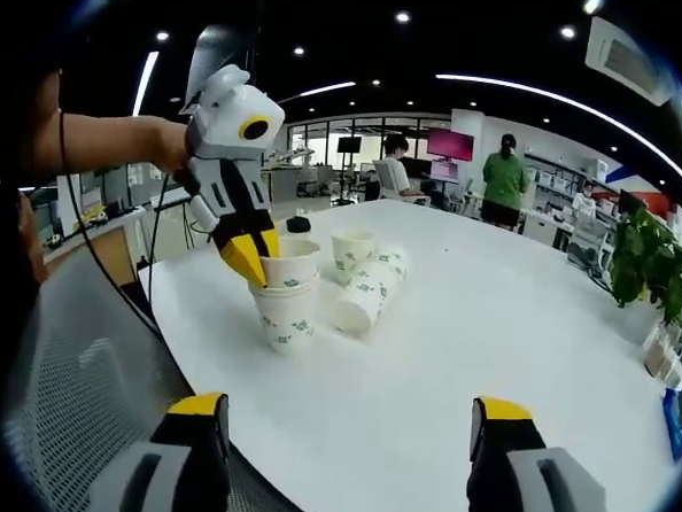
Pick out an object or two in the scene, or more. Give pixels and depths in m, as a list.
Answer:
- white table (486,332): 0.294 m

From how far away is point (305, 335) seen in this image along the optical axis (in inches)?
9.81

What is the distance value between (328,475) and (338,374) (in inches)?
4.42

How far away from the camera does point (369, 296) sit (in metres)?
0.278

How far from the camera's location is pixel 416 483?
0.116 metres

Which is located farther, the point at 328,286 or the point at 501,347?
the point at 328,286

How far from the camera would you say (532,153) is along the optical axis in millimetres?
3421

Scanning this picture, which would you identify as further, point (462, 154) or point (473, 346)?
point (462, 154)

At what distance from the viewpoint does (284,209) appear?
14.532ft

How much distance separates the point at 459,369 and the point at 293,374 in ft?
0.623

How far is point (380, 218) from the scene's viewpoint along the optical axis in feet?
2.854

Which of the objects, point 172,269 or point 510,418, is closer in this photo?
point 510,418

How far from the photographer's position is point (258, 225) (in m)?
0.214

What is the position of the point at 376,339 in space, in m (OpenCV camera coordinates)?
(0.043, 0.103, 0.285)

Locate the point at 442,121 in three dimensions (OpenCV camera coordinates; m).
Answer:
(2.281, -3.200, 4.609)

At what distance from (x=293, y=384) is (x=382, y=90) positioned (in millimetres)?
5454

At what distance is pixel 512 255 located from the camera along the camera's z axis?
621mm

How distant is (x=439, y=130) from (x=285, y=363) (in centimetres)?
321.8
